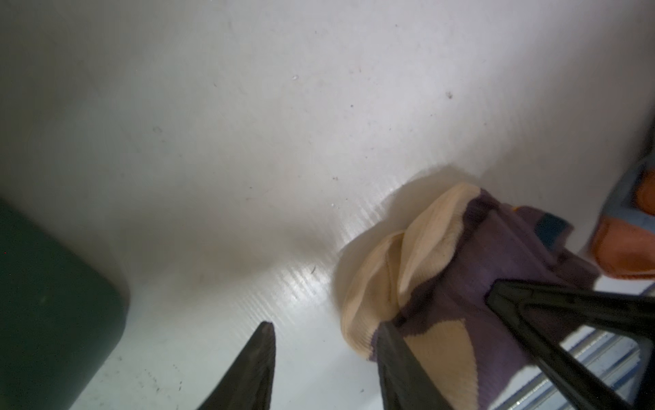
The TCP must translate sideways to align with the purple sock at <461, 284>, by 72 millimetres right.
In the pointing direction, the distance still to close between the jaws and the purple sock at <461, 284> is 29 millimetres.
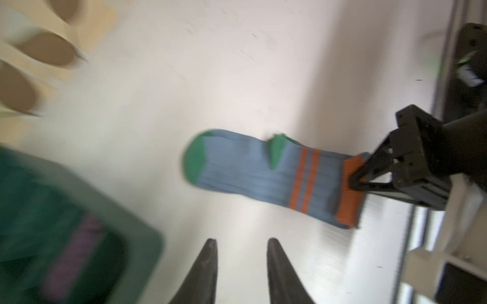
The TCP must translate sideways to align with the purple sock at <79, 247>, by 206 millimetres left.
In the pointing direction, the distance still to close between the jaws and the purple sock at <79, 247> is 82 millimetres.
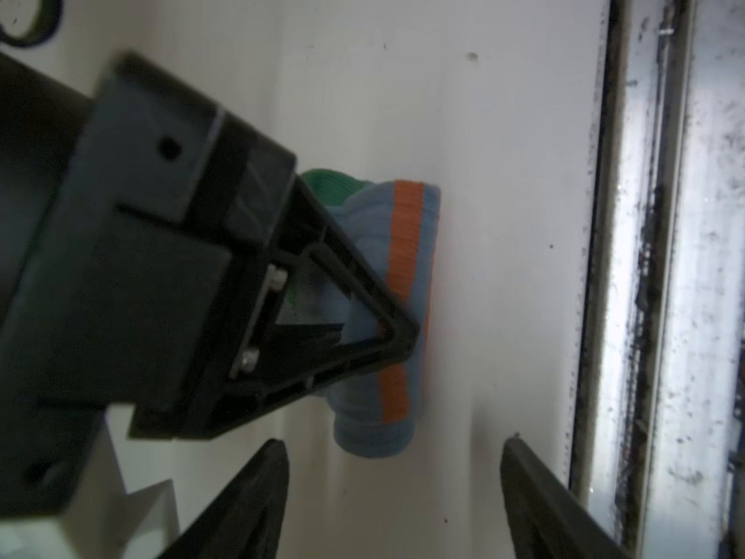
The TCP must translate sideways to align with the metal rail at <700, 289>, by 105 millimetres right.
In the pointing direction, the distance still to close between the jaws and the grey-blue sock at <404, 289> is 45 millimetres.
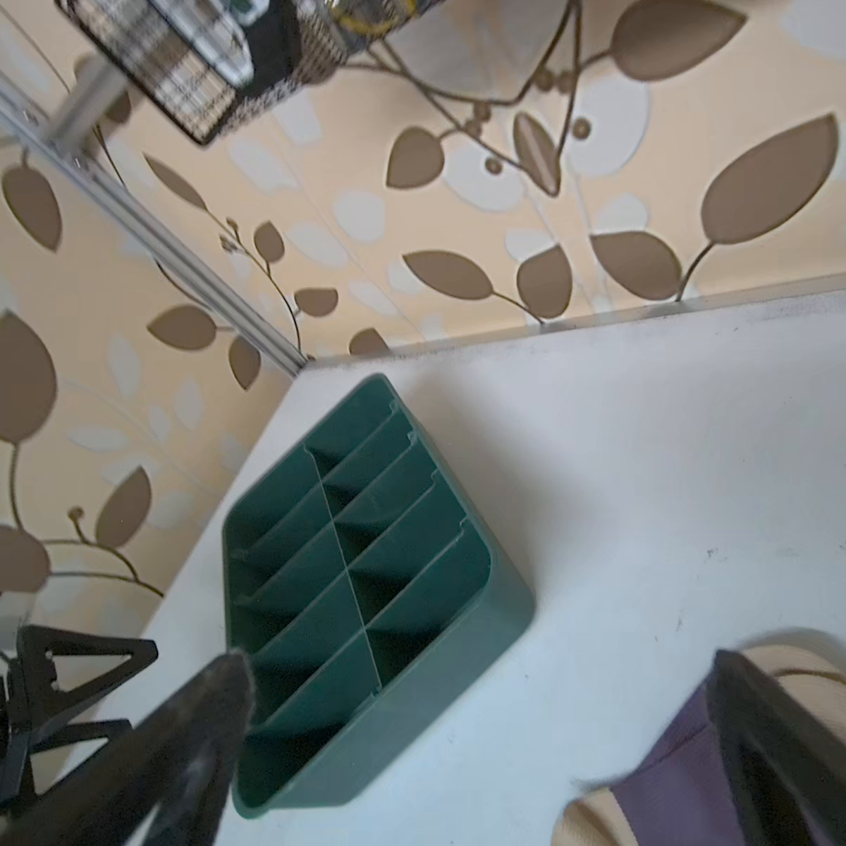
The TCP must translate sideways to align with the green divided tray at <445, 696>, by 20 millimetres left.
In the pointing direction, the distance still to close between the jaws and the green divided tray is 162 millimetres.
